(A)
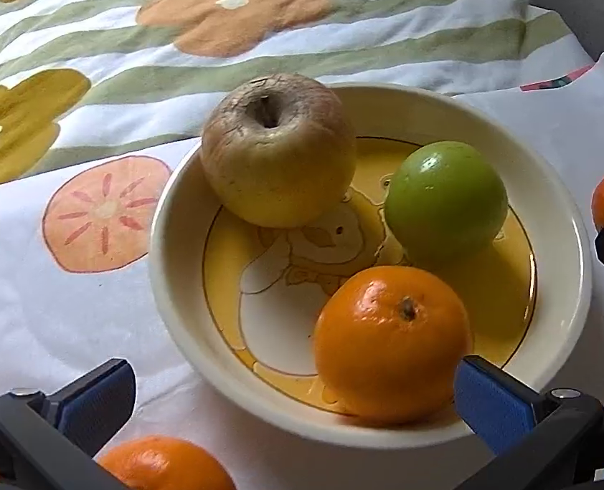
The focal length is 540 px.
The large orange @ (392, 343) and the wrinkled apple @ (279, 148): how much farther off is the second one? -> 4.0 cm
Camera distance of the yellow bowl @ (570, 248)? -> 22.6 cm
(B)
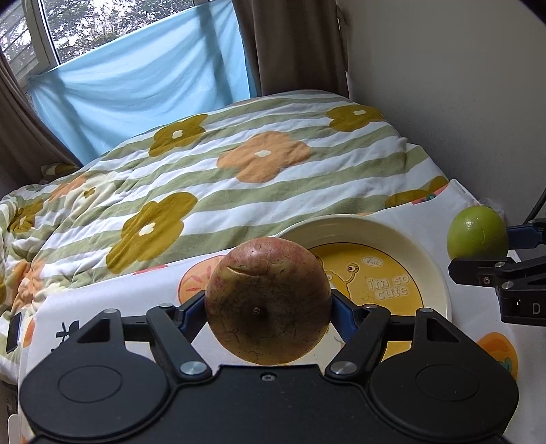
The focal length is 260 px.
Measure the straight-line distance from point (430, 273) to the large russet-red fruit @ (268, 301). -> 18.7 cm
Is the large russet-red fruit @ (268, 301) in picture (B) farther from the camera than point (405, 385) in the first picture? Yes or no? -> No
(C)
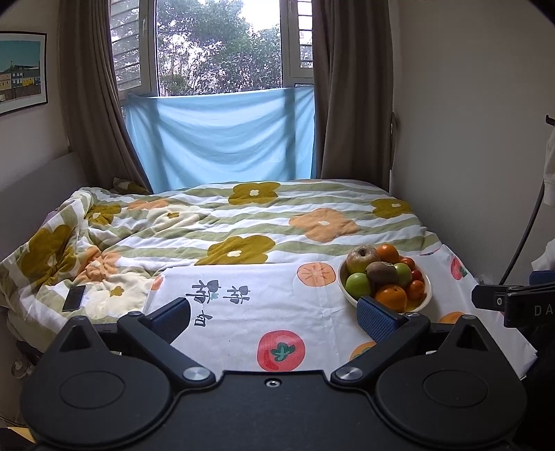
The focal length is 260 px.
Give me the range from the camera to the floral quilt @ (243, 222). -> 113.0 cm
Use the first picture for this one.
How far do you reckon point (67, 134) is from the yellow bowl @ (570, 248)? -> 53.4 cm
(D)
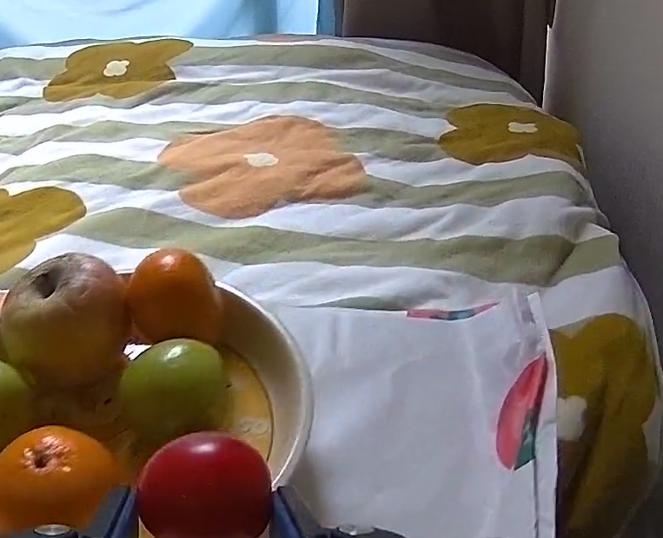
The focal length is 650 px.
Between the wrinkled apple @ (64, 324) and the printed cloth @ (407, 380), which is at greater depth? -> The printed cloth
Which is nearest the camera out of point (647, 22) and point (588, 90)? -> Point (647, 22)
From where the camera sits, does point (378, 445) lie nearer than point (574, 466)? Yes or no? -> Yes
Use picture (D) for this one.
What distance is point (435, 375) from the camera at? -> 36.4 cm
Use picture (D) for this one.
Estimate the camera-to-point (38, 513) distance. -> 22.9 cm
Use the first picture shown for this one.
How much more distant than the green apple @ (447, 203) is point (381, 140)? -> 7.8 cm
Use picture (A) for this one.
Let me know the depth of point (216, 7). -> 74.6 cm
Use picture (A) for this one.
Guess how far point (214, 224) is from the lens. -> 26.5 cm
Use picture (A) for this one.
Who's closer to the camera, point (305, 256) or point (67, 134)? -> Point (305, 256)
